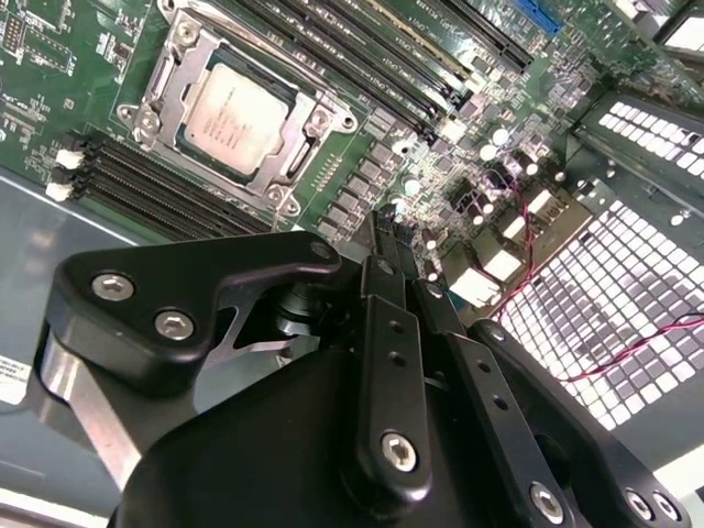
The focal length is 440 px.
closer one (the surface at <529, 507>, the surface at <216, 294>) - The surface at <529, 507>.
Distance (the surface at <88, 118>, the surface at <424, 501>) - 9.2 inches.
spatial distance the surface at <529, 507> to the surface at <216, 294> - 2.5 inches.
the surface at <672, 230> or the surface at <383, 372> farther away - The surface at <672, 230>.
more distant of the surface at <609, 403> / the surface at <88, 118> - The surface at <88, 118>.
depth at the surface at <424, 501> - 2.6 inches.
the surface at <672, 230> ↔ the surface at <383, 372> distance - 5.9 inches.
